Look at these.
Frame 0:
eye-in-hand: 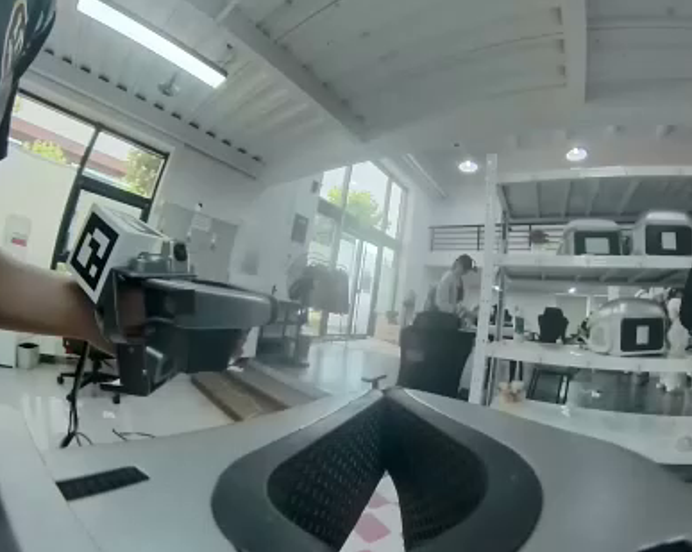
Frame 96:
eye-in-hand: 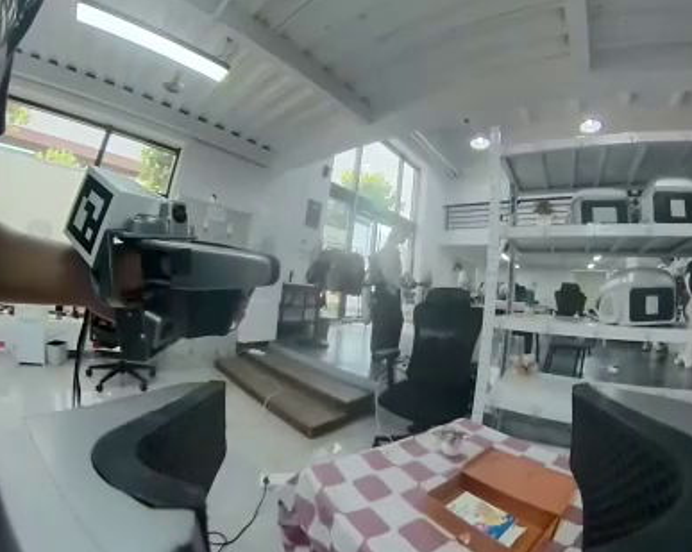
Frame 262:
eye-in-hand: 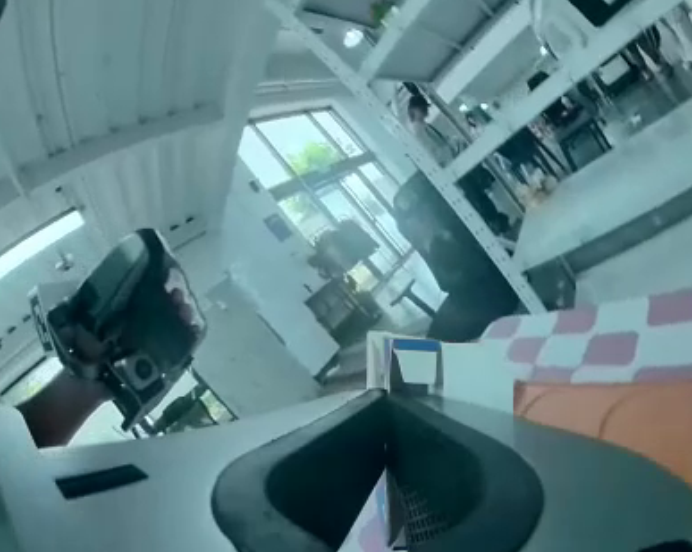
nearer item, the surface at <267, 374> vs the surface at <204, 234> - the surface at <267, 374>
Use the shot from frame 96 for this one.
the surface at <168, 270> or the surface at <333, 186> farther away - the surface at <333, 186>
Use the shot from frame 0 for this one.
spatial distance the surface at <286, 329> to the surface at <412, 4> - 13.7 feet
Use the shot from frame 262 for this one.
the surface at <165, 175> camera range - 8.3 feet
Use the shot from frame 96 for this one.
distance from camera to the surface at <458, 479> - 1.7 feet
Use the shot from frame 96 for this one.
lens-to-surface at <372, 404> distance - 7.7 feet
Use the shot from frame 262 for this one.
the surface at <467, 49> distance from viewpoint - 3.0 feet
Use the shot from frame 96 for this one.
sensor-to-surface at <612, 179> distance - 3.5 feet
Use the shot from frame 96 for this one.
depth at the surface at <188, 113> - 9.4 feet
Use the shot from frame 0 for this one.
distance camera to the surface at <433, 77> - 5.6 feet
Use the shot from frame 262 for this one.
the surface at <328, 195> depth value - 16.7 feet
